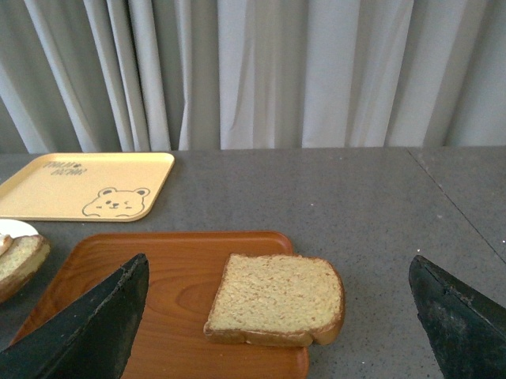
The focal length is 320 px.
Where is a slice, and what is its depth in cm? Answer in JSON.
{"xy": [277, 298], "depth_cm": 35.0}
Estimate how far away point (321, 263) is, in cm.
37.8
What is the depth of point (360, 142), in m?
0.70
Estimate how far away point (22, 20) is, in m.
0.59
